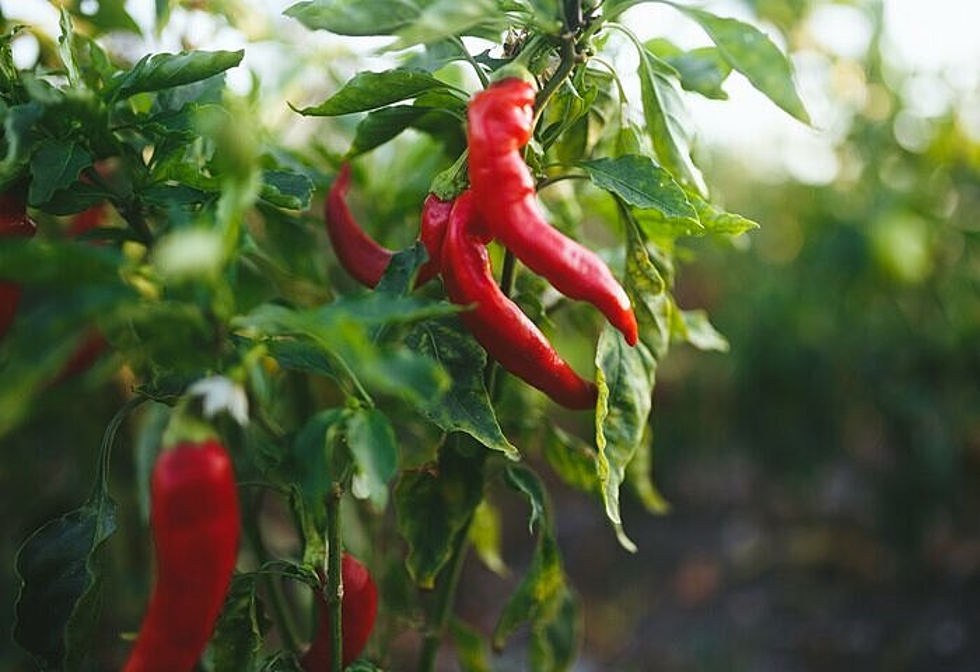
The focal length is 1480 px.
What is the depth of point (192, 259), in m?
0.44
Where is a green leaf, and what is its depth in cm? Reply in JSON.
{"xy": [620, 415], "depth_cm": 60.3}
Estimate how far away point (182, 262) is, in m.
0.44
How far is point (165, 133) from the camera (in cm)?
58.4
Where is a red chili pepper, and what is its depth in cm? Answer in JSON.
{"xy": [524, 207], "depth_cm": 54.6}
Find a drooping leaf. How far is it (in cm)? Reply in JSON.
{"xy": [375, 91], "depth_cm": 58.7}
